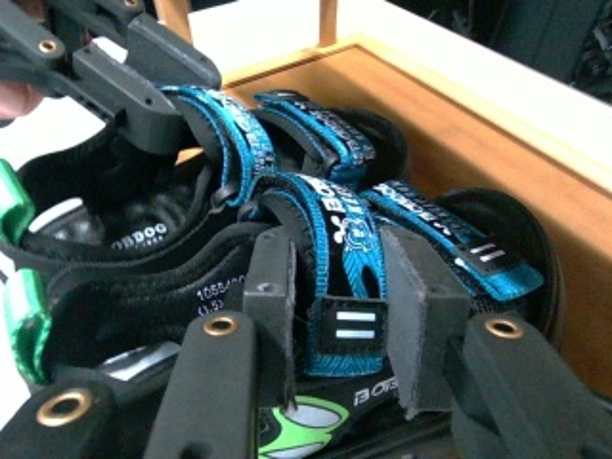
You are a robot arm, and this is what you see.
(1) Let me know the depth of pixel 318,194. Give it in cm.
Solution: 10.6 cm.
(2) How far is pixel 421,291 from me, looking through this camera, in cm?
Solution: 7.1 cm.
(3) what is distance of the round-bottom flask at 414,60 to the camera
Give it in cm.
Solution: Not found.
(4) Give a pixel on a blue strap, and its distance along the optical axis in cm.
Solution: 349,329, 8.9 cm
